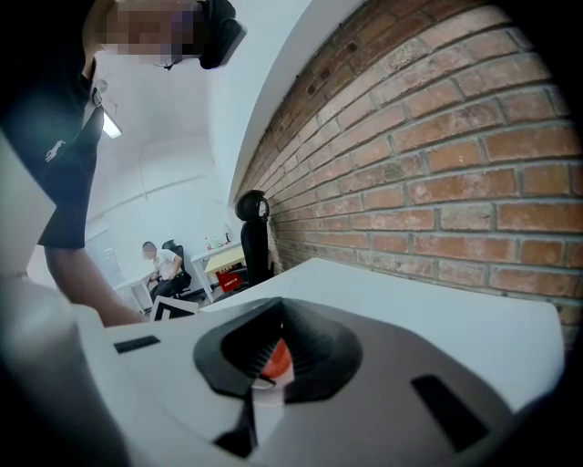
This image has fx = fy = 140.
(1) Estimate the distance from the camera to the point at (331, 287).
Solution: 0.38 m
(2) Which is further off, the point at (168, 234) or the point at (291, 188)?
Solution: The point at (168, 234)
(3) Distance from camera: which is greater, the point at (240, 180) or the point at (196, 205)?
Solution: The point at (196, 205)
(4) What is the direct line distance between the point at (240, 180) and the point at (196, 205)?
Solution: 1.35 m
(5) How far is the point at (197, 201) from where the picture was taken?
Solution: 2.05 m
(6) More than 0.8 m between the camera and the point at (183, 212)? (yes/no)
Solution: Yes
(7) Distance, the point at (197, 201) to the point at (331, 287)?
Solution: 2.45 m
